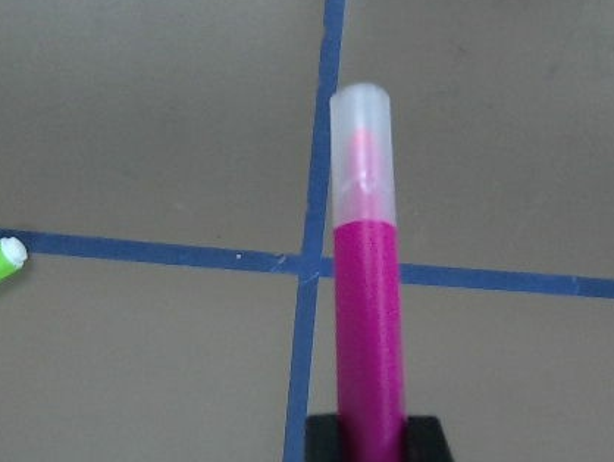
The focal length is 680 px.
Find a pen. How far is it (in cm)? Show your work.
Location: (372, 417)
Edges: (336, 327), (399, 325)
Size in the image = sqrt((399 - 336)**2 + (327 - 325)**2) = 63 px
Real size ~ 1.4 cm
Depth = focal length * real size / size in the image = 680 * 1.4 / 63 = 15.1 cm
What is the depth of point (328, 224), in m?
0.339
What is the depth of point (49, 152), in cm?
32.6
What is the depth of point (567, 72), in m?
0.352
